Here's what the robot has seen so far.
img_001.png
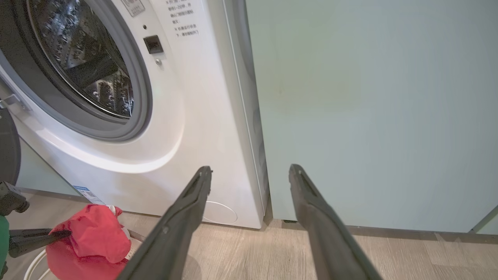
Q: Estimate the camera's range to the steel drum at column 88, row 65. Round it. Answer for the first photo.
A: approximately 53 cm
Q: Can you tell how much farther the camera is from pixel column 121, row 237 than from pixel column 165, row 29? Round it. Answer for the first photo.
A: approximately 13 cm
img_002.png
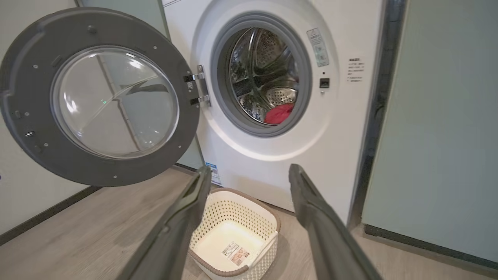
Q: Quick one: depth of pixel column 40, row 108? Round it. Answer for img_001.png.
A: approximately 40 cm
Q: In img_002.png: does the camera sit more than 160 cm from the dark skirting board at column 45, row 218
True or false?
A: false
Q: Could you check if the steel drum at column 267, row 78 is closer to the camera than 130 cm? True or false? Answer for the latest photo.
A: true
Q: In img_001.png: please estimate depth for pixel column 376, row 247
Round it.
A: approximately 45 cm
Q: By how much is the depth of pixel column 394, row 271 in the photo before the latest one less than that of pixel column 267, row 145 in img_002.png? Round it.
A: 23 cm
